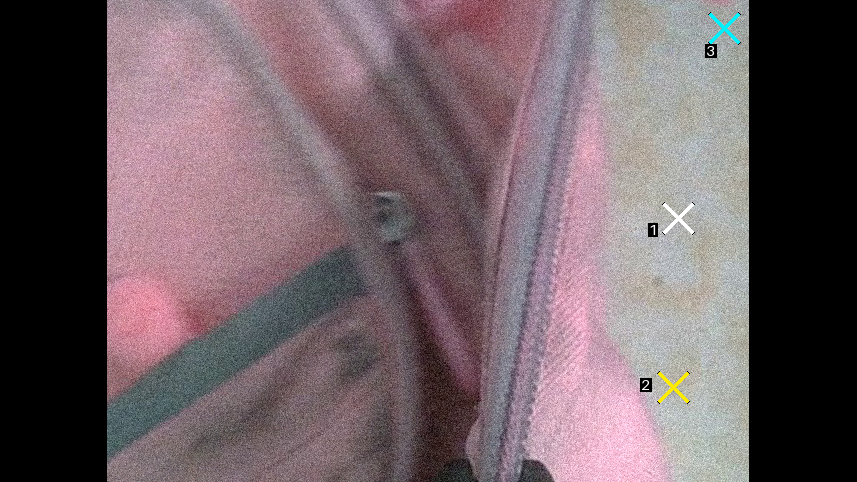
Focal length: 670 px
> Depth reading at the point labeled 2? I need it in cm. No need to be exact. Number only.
29
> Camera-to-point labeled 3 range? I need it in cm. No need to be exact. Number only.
38
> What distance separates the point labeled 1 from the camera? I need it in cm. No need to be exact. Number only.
32
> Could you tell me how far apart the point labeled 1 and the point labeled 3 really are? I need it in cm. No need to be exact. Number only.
14
